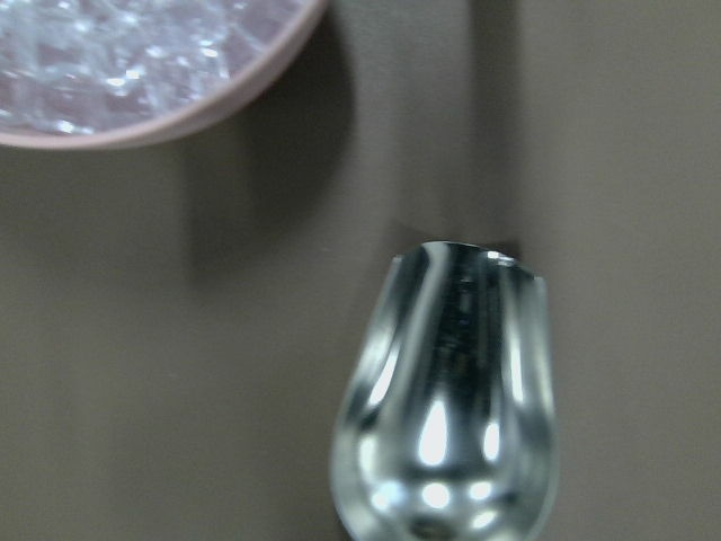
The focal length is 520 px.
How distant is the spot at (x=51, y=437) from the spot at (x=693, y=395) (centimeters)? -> 33.2 cm
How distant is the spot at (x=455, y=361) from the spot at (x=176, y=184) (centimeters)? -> 16.6 cm
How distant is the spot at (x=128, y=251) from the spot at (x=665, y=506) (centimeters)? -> 30.7 cm
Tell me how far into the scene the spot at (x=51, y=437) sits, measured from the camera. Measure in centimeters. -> 26.7 cm
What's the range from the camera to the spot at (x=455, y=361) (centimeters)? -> 25.4 cm
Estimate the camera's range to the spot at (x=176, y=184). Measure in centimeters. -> 26.6 cm
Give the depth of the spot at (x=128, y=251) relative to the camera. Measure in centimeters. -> 26.6 cm
